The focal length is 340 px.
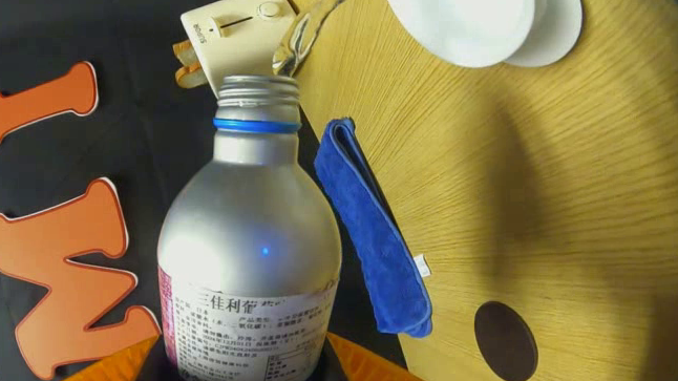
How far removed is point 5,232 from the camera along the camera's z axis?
0.399 meters

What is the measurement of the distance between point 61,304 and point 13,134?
0.404 metres

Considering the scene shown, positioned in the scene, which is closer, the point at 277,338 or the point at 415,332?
the point at 277,338

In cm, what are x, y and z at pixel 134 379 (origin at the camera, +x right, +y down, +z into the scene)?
(-6.3, 7.4, 8.1)

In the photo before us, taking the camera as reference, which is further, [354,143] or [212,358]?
[354,143]

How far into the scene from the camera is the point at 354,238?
555 millimetres

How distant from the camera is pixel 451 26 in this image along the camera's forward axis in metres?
0.132

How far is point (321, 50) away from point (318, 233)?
0.429m

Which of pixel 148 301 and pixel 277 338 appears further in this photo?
pixel 148 301

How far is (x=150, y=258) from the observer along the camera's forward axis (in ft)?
1.632

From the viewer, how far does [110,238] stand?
0.467m

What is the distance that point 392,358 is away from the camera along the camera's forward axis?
54.3 centimetres

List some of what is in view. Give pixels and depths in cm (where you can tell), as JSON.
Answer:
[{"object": "saucer", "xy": [560, 14]}, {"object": "blue cloth", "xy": [374, 229], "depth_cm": 47.5}, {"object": "water bottle", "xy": [250, 250]}, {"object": "coaster", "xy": [505, 341], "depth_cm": 27.3}]

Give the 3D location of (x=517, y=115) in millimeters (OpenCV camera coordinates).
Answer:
(124, -55, 198)

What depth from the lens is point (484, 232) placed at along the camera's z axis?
0.282 meters

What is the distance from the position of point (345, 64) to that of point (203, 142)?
284mm

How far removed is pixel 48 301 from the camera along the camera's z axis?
402 millimetres

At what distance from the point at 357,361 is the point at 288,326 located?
44 millimetres
